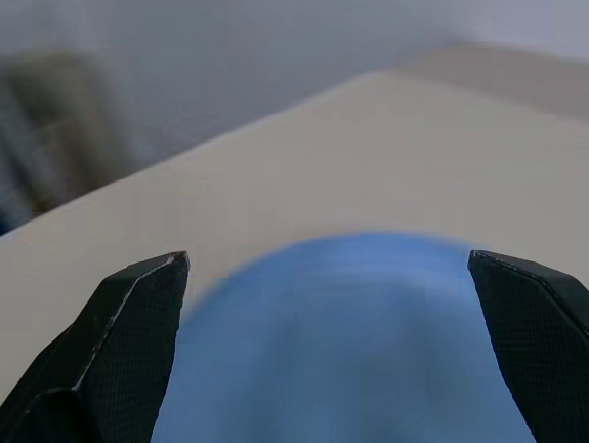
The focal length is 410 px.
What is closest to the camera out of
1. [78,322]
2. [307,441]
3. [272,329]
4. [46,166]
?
[78,322]

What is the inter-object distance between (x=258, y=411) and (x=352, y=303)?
0.061 meters

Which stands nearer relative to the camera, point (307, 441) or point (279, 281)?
point (307, 441)

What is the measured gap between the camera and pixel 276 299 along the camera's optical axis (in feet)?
0.595

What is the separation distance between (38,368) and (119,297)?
0.016 metres

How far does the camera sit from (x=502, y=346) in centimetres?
8.6

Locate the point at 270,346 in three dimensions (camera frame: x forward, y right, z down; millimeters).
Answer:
(162, -9, 50)

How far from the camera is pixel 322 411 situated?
0.137 meters

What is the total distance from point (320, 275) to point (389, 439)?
0.262ft

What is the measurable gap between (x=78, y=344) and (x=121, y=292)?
1.2 cm

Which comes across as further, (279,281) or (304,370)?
(279,281)

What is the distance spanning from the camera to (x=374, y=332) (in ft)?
0.536

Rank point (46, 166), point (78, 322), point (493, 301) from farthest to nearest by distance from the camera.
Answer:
point (46, 166) → point (493, 301) → point (78, 322)

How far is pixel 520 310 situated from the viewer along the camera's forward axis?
0.080m

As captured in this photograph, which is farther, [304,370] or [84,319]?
[304,370]

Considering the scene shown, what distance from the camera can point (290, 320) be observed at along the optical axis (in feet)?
0.564

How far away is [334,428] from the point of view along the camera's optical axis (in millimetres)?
132

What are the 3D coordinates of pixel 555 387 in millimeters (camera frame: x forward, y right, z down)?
(70, 46, 29)

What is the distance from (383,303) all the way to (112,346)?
0.132 m

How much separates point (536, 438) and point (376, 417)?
68 mm

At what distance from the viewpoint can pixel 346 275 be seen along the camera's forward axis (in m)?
0.190

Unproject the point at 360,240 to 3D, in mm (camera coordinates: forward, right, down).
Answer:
(209, 34, 10)

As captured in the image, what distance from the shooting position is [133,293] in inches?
2.85
